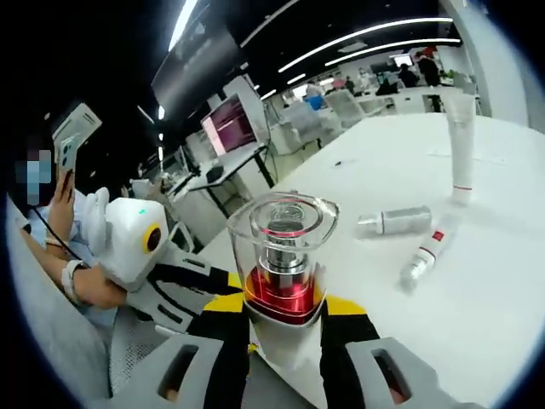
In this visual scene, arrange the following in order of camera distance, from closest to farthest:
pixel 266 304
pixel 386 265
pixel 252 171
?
pixel 266 304, pixel 386 265, pixel 252 171

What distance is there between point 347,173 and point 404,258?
314 millimetres

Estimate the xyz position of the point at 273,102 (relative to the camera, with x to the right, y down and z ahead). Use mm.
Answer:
(-291, -3239, 4539)

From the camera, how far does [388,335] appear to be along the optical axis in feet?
0.452

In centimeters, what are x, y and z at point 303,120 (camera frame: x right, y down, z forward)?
(29.7, -139.5, 243.6)

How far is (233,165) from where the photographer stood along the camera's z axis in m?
0.609

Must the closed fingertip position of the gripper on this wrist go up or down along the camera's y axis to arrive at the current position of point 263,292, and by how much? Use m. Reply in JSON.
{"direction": "up", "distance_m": 0.017}

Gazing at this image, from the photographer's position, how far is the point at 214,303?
0.277 feet

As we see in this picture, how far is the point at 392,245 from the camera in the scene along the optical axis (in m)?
0.229

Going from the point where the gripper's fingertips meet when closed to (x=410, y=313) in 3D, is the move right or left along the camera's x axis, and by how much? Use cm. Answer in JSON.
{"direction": "right", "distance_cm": 13.3}

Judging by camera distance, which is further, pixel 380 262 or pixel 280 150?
pixel 280 150

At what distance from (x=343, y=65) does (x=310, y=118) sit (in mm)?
3178

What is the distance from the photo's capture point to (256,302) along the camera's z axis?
0.274ft

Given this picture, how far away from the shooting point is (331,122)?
2.251m

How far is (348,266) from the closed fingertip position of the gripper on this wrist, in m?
0.143

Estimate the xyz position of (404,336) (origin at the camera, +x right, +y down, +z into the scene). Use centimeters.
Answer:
(12.9, 13.2, 12.5)

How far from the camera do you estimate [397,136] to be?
528mm

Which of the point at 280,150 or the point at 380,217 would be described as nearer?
the point at 380,217

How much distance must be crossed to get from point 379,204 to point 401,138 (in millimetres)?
390

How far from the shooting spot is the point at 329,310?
0.085 m

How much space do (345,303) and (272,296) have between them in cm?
4.5

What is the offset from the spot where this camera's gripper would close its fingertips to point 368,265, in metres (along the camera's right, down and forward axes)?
(0.107, 0.017, 0.099)

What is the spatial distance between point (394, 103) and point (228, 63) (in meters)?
2.064

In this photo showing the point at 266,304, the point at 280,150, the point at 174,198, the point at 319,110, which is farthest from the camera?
the point at 280,150

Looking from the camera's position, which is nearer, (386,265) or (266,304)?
(266,304)

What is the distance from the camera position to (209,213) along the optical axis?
1718 mm

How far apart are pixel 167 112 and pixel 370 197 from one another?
99.9 cm
